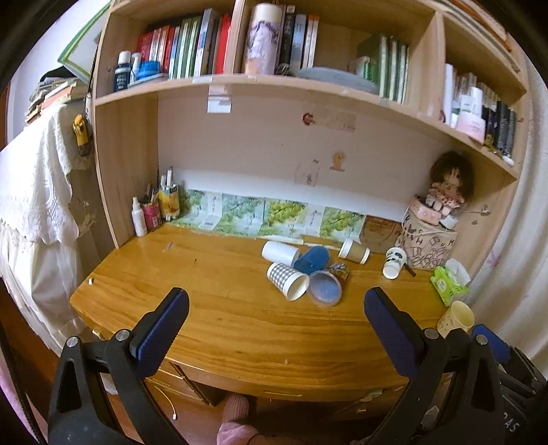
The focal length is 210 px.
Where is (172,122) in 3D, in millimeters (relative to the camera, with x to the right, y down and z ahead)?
(-350, -369, 603)

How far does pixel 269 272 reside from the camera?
0.49 metres

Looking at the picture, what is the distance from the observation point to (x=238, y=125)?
1.952 ft

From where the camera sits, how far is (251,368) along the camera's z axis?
1.025ft

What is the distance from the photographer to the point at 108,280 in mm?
417

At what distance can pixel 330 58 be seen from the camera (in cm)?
44.4

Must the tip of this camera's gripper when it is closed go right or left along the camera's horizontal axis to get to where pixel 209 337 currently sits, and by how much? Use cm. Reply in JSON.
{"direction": "left", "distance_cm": 12.4}

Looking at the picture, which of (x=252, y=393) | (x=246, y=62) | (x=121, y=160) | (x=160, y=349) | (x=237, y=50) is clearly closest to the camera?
(x=160, y=349)

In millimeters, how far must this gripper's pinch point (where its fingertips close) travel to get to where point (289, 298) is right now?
353

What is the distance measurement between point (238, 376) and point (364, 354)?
0.25 m

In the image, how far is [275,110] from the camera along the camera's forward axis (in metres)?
0.56

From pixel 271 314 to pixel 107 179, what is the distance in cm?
55.9

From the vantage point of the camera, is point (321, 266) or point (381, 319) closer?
point (381, 319)

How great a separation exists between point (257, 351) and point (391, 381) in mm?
280

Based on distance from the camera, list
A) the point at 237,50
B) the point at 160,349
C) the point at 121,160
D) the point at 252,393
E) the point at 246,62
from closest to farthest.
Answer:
1. the point at 160,349
2. the point at 237,50
3. the point at 246,62
4. the point at 252,393
5. the point at 121,160

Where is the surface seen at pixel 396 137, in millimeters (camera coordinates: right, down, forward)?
(393, -292, 541)

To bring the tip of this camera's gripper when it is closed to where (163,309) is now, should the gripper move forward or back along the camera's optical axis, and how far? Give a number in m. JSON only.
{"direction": "back", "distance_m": 0.050}

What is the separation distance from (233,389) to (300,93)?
2.600 ft

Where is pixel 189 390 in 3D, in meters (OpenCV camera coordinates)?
(-0.266, 0.512, 0.480)

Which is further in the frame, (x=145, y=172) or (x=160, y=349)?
(x=145, y=172)

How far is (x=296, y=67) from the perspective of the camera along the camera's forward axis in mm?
371

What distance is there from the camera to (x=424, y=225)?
1.781 ft

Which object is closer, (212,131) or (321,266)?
(321,266)

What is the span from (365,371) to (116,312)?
0.54 m

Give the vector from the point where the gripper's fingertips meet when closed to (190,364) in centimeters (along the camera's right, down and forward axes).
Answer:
(-14.8, 20.8, 16.7)

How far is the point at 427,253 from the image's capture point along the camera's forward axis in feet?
1.87

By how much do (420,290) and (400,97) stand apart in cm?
54.8
